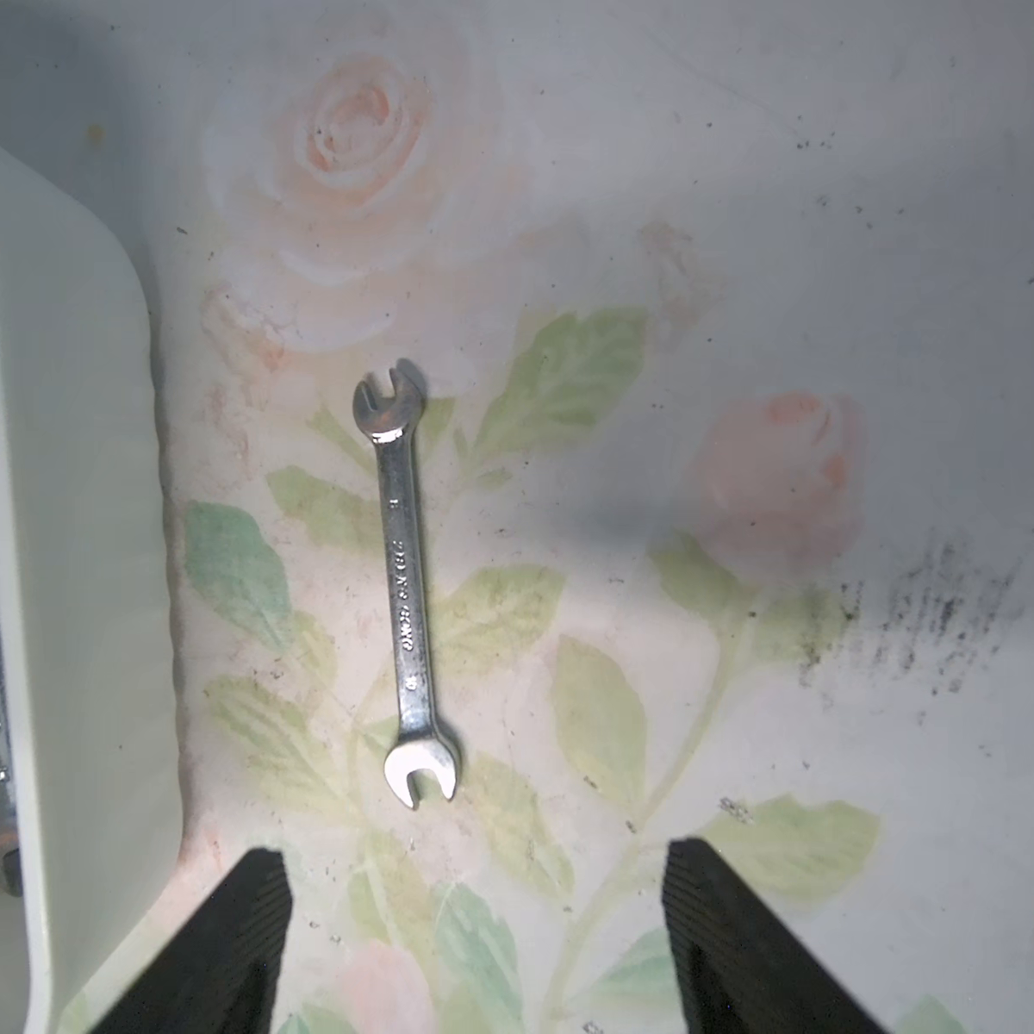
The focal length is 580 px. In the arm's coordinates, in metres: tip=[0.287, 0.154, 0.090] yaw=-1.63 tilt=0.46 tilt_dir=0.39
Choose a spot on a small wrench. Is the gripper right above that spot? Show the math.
Small wrench: pixel (420, 751)
Where the gripper would land: (514, 696)
Error right in the image ~ -0.028 m
Error up in the image ~ -0.018 m
Image right, in the arm's axes = (cos(yaw), sin(yaw)) = (cos(-1.63), sin(-1.63)) = (-0.059, -0.998)
Image up, in the arm's axes = (-sin(yaw), cos(yaw)) = (0.998, -0.059)
Move = error right * image right + error up * image up = -0.028 * (-0.059, -0.998) + (-0.018) * (0.998, -0.059) = (-0.016, 0.029) m
Goal = tip + move = (0.287, 0.154) + (-0.016, 0.029) = (0.271, 0.183) m
Distance to move = sqrt((-0.016)**2 + 0.029**2) = 0.033 m
Lined up (within 0.02 m)? 0.033 >= 0.02, so no
